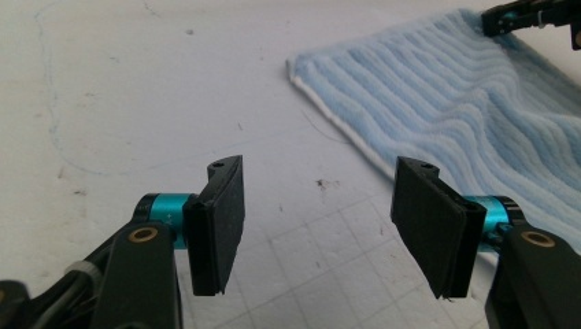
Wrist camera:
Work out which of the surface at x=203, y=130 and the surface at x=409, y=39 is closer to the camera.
surface at x=203, y=130
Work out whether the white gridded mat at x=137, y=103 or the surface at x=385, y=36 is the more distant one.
surface at x=385, y=36
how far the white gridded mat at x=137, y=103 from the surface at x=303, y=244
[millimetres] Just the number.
124
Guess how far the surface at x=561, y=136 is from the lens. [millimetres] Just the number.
218
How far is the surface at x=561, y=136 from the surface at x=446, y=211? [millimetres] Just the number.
217
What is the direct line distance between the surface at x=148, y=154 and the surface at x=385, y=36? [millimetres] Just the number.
231
